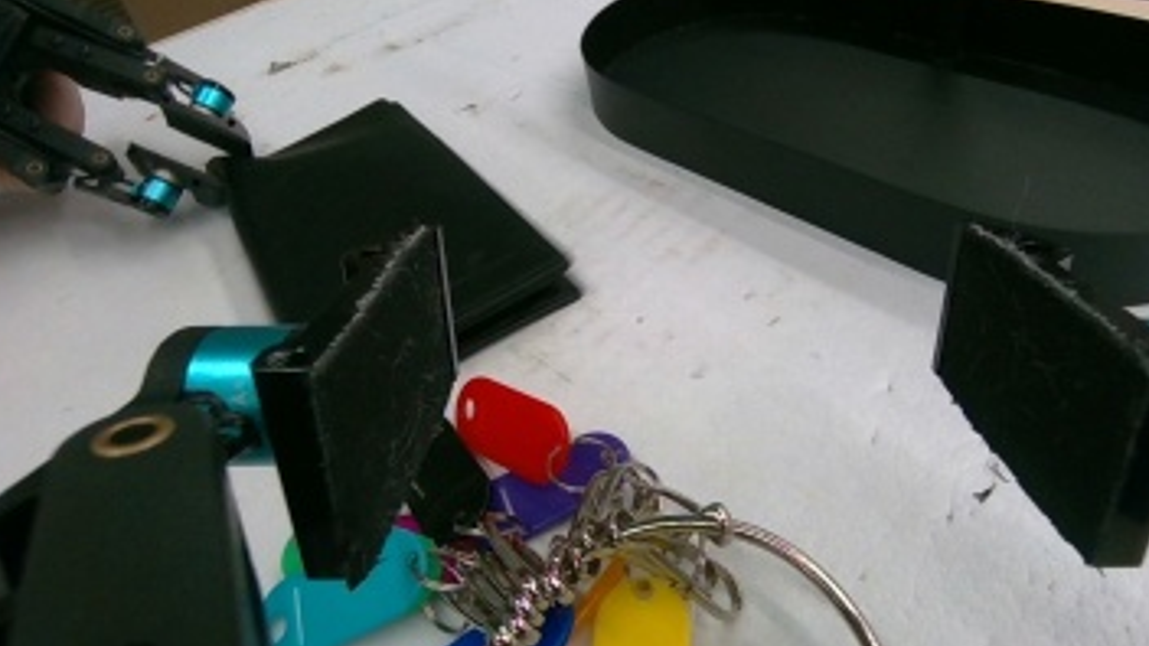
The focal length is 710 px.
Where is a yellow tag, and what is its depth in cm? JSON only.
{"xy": [641, 641], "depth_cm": 15.6}
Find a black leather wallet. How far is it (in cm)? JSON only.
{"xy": [367, 181], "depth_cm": 30.5}
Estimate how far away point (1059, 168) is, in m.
0.270
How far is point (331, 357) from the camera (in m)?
0.072
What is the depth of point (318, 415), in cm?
7.0
